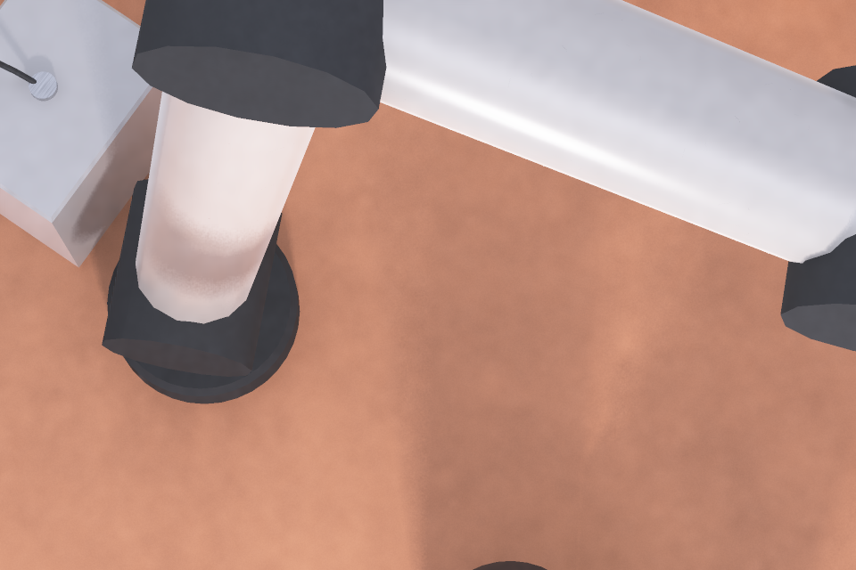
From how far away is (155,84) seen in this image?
0.920 meters

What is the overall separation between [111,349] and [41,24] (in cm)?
19.3

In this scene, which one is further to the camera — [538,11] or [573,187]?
[573,187]

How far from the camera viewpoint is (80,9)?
1.503 m

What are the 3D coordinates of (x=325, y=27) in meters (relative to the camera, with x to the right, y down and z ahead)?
(-0.034, -0.086, 0.870)

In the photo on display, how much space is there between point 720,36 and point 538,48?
28.88 inches

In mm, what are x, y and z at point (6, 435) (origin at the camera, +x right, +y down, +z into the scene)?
(-255, 91, 1573)

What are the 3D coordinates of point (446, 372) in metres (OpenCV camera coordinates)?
(0.011, 0.053, 1.581)

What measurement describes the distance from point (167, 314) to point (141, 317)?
1.6 cm

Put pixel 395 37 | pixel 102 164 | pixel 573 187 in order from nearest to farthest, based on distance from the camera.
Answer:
pixel 395 37
pixel 102 164
pixel 573 187

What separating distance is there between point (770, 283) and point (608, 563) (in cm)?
20.0

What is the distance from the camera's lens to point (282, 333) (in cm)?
155.0

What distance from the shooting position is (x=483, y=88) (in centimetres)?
91.1

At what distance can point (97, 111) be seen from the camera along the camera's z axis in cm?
149.0

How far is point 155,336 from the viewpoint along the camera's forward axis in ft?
4.731

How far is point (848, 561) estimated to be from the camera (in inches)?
61.28

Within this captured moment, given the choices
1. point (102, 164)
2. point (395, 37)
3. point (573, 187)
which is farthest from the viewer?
point (573, 187)

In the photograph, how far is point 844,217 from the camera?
0.957 metres

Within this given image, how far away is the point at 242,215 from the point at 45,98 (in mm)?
353

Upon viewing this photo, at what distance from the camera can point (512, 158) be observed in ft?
5.280

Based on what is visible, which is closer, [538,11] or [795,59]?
[538,11]

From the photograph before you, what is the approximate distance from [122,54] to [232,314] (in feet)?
0.553

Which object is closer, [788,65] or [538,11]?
[538,11]
